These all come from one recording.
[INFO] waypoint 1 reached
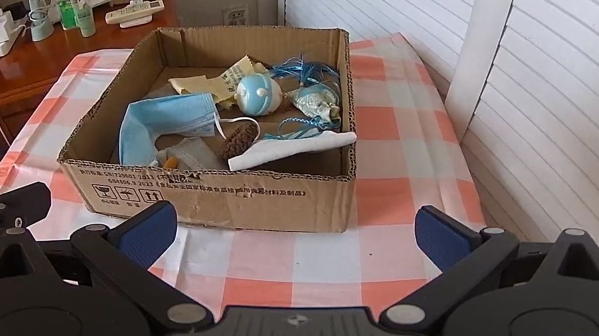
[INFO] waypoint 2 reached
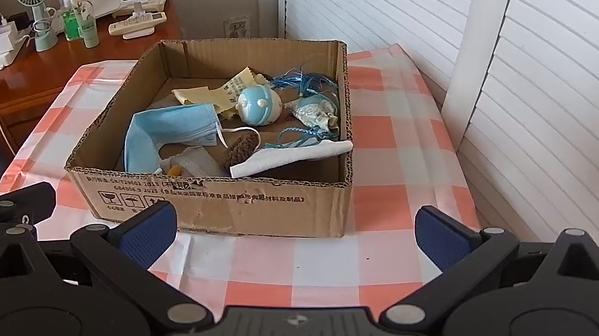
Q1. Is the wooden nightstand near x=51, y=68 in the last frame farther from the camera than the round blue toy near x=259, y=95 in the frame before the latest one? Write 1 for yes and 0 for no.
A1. 1

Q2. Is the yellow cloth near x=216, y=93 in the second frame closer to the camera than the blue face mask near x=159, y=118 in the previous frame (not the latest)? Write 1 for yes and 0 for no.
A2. 0

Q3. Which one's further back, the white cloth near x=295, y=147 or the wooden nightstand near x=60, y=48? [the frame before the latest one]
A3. the wooden nightstand

